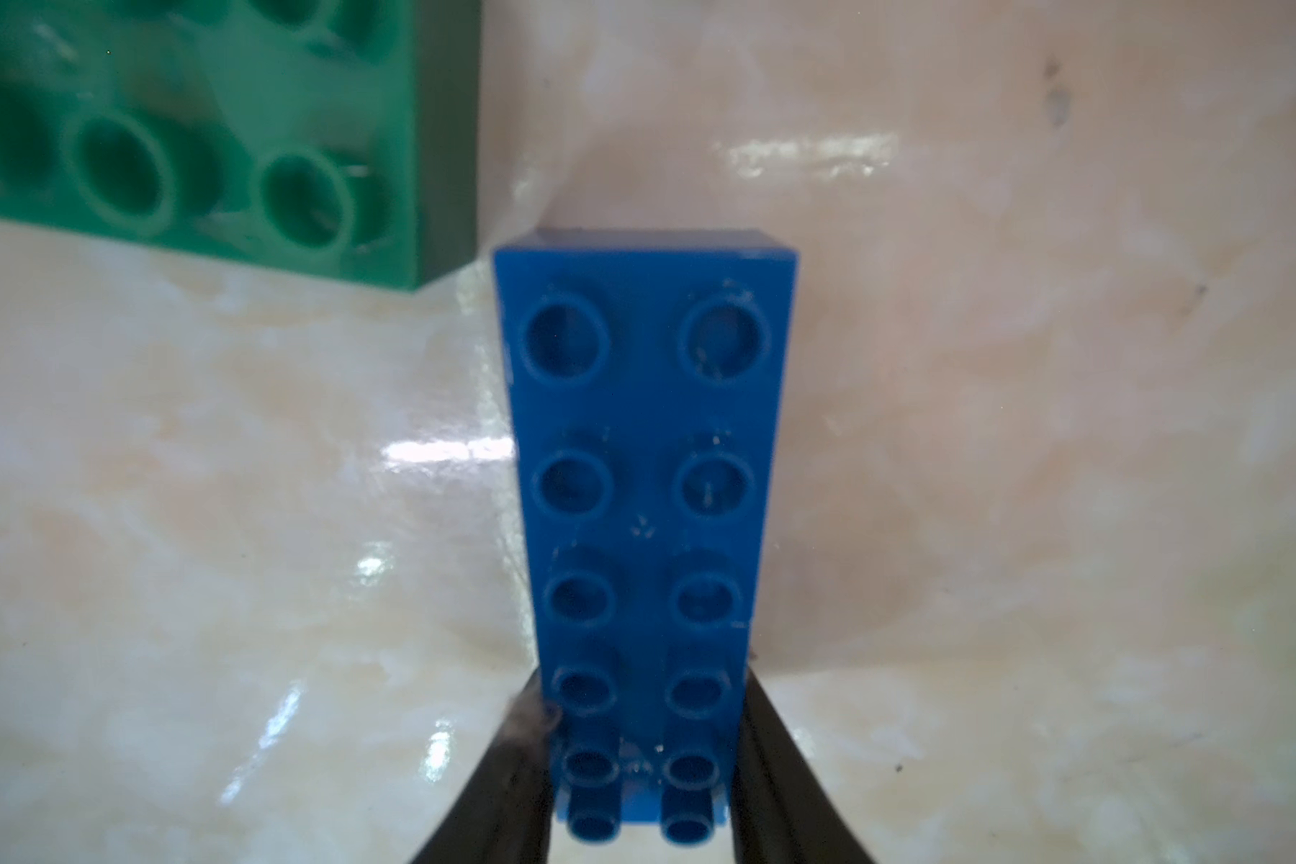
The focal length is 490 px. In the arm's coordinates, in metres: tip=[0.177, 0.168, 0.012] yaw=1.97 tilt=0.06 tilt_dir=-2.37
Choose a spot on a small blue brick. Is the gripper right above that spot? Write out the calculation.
Small blue brick: at (654, 697)
Spot straight below the gripper: (632, 701)
Gap right in the picture ≈ 0.004 m
Gap up in the picture ≈ 0.015 m
Picture right, in the arm's axes = (cos(yaw), sin(yaw)) = (cos(1.97), sin(1.97)) = (-0.389, 0.921)
Picture up, in the arm's axes = (-sin(yaw), cos(yaw)) = (-0.921, -0.389)
Move = gap right × picture right + gap up × picture up = 0.004 × (-0.389, 0.921) + 0.015 × (-0.921, -0.389) = (-0.015, -0.002) m
Goal = tip + move = (0.177, 0.168) + (-0.015, -0.002) = (0.162, 0.166) m
Length of the move = √((-0.015)² + (-0.002)²) = 0.015 m
Lined up (within 0.02 m)? 0.015 < 0.02, so yes
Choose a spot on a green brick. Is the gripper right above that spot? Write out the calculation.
Green brick: at (245, 130)
Spot straight below the gripper: (632, 701)
Gap right in the picture ≈ -0.037 m
Gap up in the picture ≈ 0.089 m
Picture right, in the arm's axes = (cos(yaw), sin(yaw)) = (cos(1.97), sin(1.97)) = (-0.389, 0.921)
Picture up, in the arm's axes = (-sin(yaw), cos(yaw)) = (-0.921, -0.389)
Move = gap right × picture right + gap up × picture up = -0.037 × (-0.389, 0.921) + 0.089 × (-0.921, -0.389) = (-0.068, -0.069) m
Goal = tip + move = (0.177, 0.168) + (-0.068, -0.069) = (0.109, 0.099) m
Length of the move = √((-0.068)² + (-0.069)²) = 0.097 m
Lined up (within 0.02 m)? 0.097 ≥ 0.02, so no
